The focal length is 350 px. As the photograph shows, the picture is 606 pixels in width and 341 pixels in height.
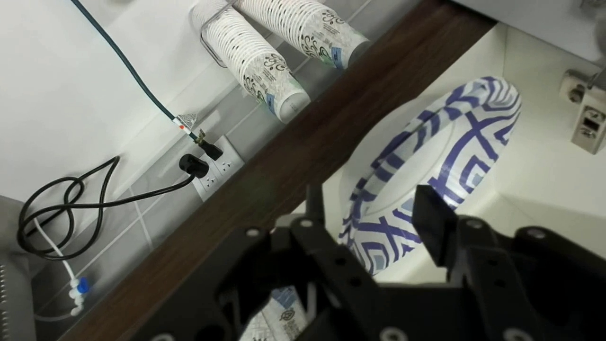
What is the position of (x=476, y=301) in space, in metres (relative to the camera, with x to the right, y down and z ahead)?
(0.043, 0.033, 0.087)

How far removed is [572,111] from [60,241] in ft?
3.222

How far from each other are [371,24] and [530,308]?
0.721m

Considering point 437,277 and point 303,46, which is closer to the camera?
point 437,277

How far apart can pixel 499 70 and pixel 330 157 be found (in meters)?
0.143

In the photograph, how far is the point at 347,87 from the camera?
0.239m

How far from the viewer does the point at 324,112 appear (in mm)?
239

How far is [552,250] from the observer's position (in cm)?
11.1

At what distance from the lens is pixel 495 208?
1.461 feet

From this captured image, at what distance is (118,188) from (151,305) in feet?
2.268

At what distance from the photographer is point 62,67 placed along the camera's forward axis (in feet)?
2.260

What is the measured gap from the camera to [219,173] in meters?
0.713

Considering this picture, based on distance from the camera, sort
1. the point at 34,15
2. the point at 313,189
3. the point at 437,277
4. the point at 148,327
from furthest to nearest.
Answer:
the point at 34,15 > the point at 437,277 > the point at 313,189 > the point at 148,327

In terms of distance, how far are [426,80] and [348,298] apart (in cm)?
17.3

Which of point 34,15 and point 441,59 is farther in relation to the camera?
point 34,15

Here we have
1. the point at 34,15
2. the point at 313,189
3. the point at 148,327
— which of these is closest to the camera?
the point at 148,327

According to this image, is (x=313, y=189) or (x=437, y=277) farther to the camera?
(x=437, y=277)

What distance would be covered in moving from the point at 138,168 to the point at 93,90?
19.6 cm

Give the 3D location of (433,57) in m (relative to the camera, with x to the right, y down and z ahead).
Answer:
(0.081, -0.072, 0.220)

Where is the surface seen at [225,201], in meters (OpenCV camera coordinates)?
(-0.056, 0.021, 0.244)

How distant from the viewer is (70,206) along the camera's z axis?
0.734 m

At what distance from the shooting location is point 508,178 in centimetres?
38.9

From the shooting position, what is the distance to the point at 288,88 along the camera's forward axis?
21.48 inches
